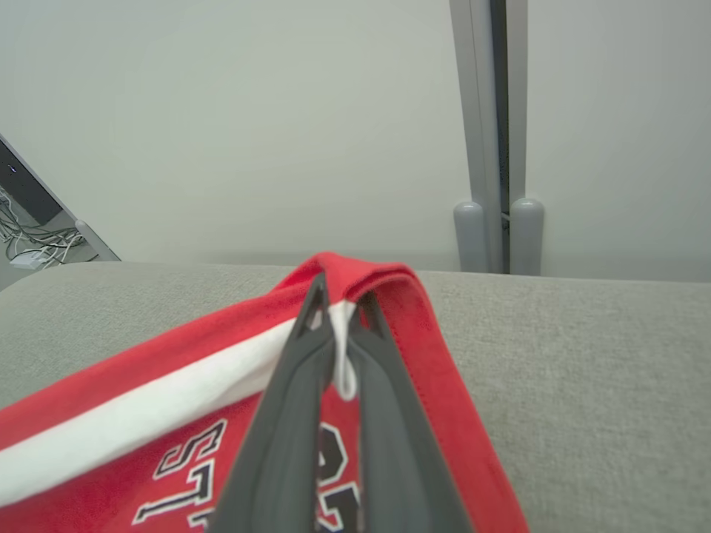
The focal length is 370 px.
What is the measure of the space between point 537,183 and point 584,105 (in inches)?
3.90

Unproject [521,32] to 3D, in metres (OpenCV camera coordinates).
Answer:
(0.158, -0.223, 0.343)

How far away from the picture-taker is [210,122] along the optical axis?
0.551 meters

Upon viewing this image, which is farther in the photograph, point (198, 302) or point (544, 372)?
point (198, 302)

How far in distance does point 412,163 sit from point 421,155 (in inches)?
0.65

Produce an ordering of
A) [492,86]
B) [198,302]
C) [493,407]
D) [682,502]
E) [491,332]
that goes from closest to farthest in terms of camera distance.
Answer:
[682,502], [493,407], [491,332], [198,302], [492,86]

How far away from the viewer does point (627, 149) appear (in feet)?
1.245

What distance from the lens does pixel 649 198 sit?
16.01 inches

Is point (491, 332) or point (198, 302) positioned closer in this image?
point (491, 332)

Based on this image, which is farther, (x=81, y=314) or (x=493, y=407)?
(x=81, y=314)

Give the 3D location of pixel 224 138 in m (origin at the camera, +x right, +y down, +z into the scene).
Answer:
(-0.209, -0.204, 0.566)

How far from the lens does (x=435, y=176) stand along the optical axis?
1.576 ft

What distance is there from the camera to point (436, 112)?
42.1 centimetres

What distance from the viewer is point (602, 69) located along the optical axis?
0.339m

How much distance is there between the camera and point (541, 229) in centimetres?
47.8

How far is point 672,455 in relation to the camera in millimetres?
144

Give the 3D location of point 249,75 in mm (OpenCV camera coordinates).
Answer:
(-142, -254, 473)

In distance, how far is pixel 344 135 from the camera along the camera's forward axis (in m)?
0.484

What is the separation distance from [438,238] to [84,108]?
2.100 ft

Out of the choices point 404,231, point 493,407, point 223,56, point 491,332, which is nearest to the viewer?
point 493,407

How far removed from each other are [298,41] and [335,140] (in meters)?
0.125

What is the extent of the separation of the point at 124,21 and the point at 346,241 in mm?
452

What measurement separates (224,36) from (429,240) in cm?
39.2
